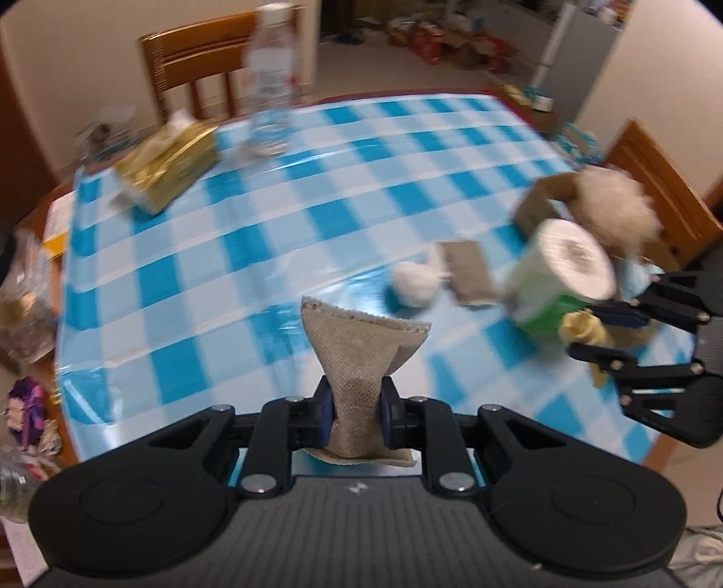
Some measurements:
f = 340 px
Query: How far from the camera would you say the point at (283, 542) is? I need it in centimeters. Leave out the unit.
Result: 4.4
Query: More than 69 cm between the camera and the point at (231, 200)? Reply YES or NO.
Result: NO
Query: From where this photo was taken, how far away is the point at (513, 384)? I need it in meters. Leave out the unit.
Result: 0.325
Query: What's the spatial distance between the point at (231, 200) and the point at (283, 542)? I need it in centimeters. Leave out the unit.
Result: 41.7
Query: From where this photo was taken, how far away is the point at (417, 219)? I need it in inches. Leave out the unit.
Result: 16.4
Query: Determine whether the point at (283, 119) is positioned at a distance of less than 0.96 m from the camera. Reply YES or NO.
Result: YES
